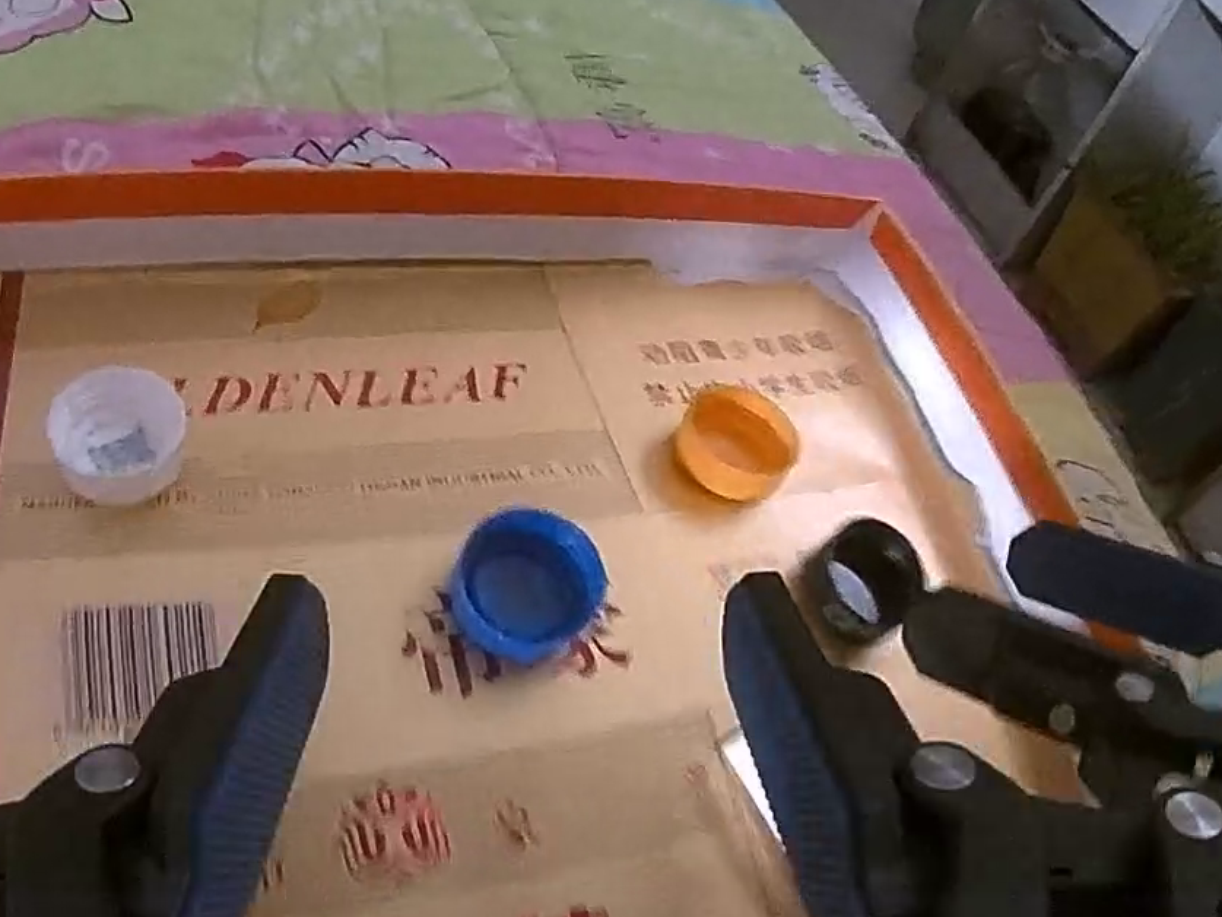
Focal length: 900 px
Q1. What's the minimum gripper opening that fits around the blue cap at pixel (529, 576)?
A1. 0.030 m

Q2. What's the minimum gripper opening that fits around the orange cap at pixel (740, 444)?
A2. 0.030 m

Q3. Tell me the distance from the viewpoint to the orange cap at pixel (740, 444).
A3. 0.221 m

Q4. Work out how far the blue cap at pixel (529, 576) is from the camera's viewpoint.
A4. 0.179 m

